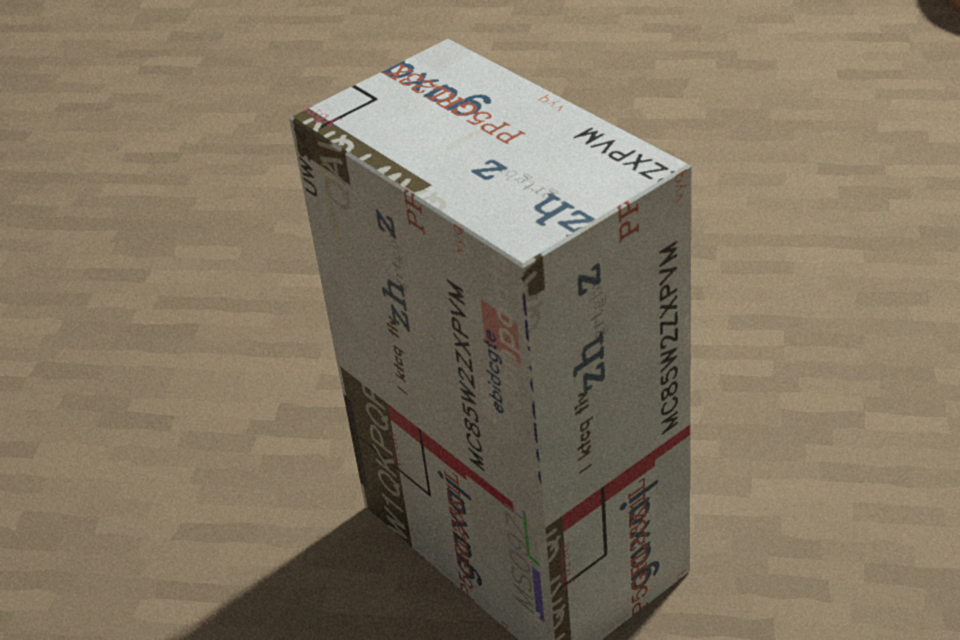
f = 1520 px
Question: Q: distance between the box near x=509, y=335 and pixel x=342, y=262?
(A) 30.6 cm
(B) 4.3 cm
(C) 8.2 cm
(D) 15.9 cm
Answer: C

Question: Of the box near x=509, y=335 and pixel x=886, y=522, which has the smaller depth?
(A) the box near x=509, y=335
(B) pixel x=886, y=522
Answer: A

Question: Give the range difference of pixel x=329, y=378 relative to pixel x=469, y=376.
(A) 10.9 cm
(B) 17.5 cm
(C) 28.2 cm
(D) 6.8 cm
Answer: B

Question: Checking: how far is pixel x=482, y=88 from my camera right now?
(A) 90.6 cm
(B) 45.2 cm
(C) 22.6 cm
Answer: B

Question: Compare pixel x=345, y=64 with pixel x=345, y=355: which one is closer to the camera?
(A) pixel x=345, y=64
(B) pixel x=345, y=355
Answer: B

